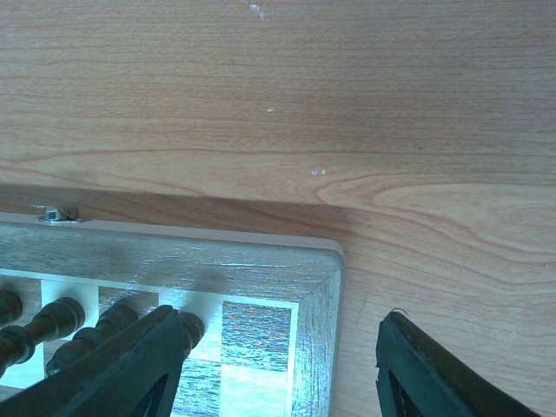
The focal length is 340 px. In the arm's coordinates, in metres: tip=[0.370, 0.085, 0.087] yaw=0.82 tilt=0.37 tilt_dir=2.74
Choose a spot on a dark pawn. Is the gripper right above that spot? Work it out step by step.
Dark pawn: at (118, 316)
Spot straight below the gripper: (298, 275)
Error right in the image ≈ -0.080 m
Error up in the image ≈ -0.021 m
Image right, in the arm's axes = (cos(yaw), sin(yaw)) = (cos(0.82), sin(0.82)) = (0.682, 0.731)
Image up, in the arm's axes = (-sin(yaw), cos(yaw)) = (-0.731, 0.682)
Move = error right · image right + error up · image up = -0.080 · (0.682, 0.731) + (-0.021) · (-0.731, 0.682) = (-0.039, -0.073) m
Goal = tip + move = (0.370, 0.085) + (-0.039, -0.073) = (0.331, 0.012) m
Distance to move = √((-0.039)² + (-0.073)²) = 0.083 m
Lined up (within 0.02 m)? 0.083 ≥ 0.02, so no
